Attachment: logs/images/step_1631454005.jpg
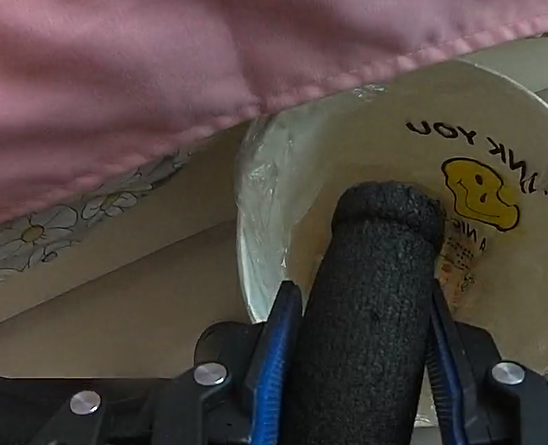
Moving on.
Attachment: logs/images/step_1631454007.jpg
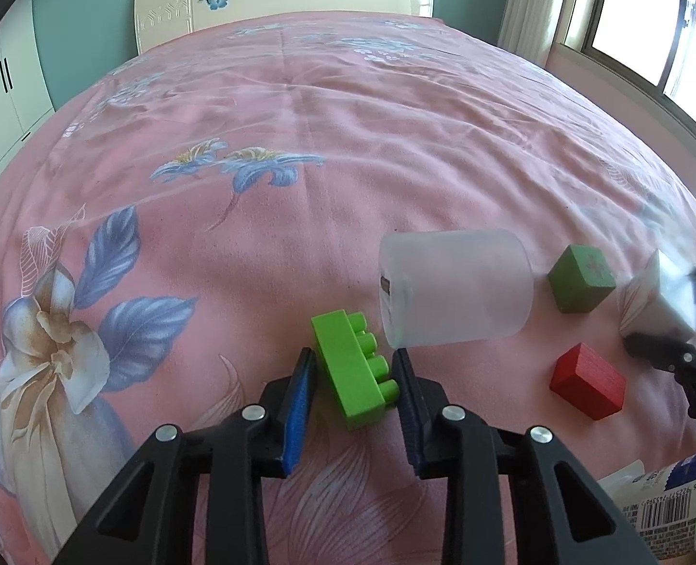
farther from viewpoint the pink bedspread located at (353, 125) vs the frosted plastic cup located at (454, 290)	pink bedspread
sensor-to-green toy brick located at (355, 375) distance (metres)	0.096
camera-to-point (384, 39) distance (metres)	0.583
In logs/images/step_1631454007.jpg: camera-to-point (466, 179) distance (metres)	0.192
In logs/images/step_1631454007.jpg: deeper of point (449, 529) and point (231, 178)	point (231, 178)
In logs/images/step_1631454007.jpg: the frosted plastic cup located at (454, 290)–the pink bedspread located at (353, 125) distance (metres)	0.188
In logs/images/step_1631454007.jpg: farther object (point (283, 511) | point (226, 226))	point (226, 226)
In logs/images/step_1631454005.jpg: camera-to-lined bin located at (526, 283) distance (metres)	0.295
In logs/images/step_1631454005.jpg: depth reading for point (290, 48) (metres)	0.131
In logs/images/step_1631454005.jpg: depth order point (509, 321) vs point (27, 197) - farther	point (509, 321)
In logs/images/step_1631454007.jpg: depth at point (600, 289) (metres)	0.119
